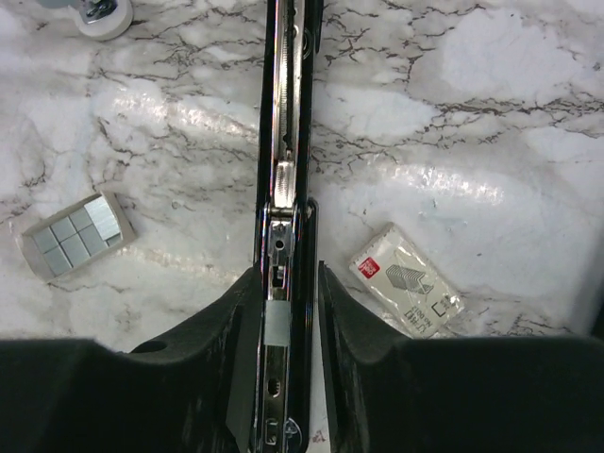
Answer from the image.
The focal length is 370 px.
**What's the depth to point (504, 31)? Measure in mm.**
Maybe 181 mm.

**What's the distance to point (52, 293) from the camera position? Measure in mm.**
Around 216 mm.

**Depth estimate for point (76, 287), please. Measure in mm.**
Depth: 214 mm.

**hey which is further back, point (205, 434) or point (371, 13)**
I'd go with point (371, 13).

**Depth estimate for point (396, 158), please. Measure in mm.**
Its depth is about 192 mm.

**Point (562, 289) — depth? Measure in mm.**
Roughly 192 mm.

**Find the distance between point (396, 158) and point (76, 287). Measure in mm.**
My estimate is 195 mm.

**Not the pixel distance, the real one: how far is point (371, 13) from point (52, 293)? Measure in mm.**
About 236 mm.

